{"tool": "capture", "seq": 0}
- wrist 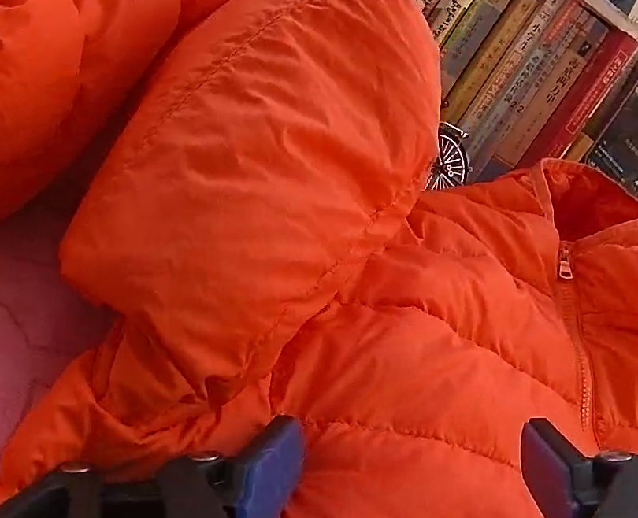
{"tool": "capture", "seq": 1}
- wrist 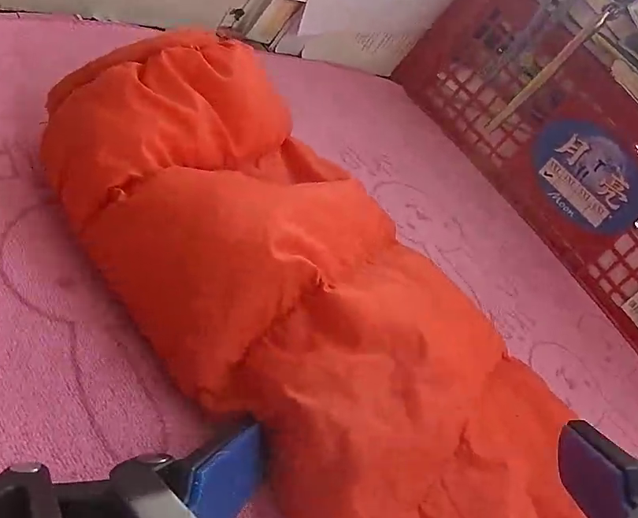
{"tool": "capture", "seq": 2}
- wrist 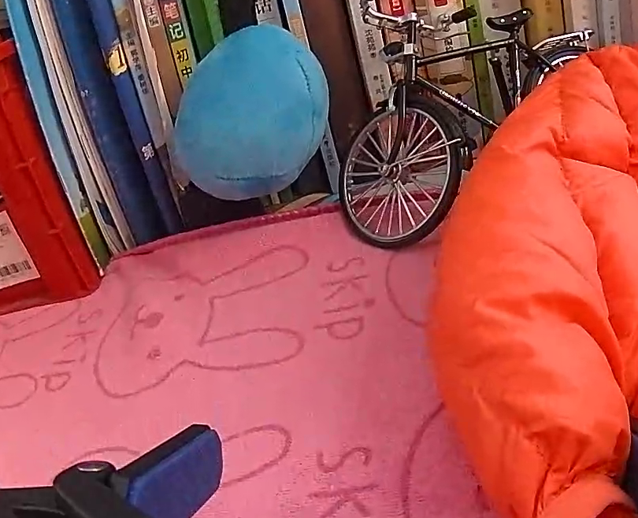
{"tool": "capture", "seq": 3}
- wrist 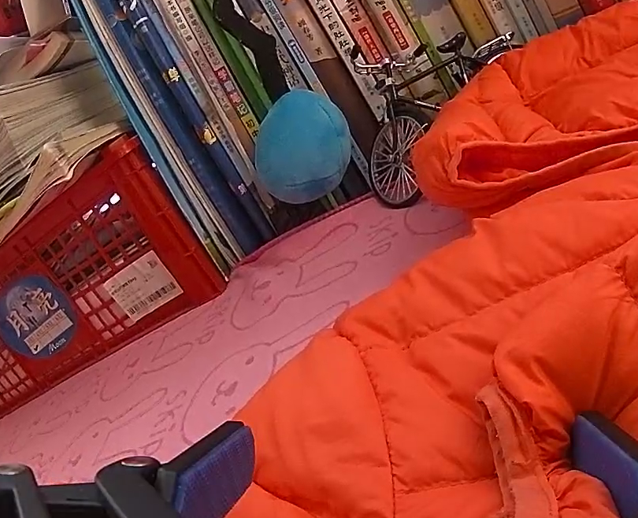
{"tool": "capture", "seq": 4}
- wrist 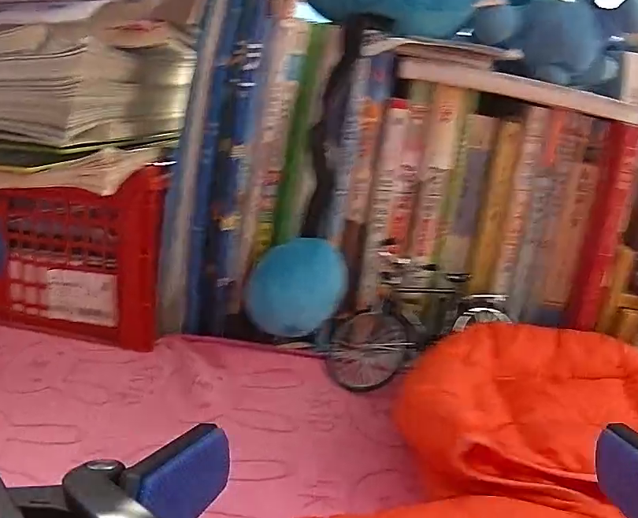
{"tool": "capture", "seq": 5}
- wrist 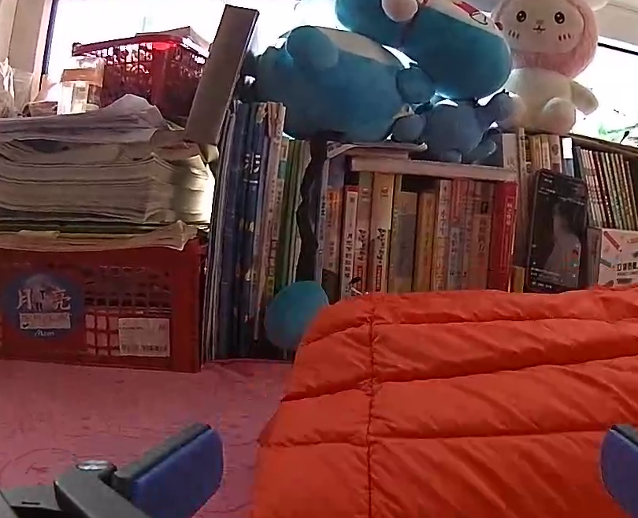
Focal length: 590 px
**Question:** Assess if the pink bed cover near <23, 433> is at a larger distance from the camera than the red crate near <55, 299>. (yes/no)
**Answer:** No.

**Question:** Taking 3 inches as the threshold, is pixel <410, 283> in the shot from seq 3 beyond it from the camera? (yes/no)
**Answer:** Yes.

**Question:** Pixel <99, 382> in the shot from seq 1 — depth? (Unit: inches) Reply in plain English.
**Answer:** Roughly 5.6 inches from the viewpoint.

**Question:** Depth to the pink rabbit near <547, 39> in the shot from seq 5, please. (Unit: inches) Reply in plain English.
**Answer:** Somewhere near 27.9 inches.

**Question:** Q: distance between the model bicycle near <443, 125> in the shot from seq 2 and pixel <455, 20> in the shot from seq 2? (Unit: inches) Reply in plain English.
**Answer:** It comes to 2.5 inches.

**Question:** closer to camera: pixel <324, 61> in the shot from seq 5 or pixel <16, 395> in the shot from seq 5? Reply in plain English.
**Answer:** I'd say pixel <16, 395> in the shot from seq 5.

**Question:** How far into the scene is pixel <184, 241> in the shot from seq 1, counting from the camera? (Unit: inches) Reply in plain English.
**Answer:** About 5.7 inches.

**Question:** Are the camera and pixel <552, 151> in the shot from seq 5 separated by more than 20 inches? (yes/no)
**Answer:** Yes.

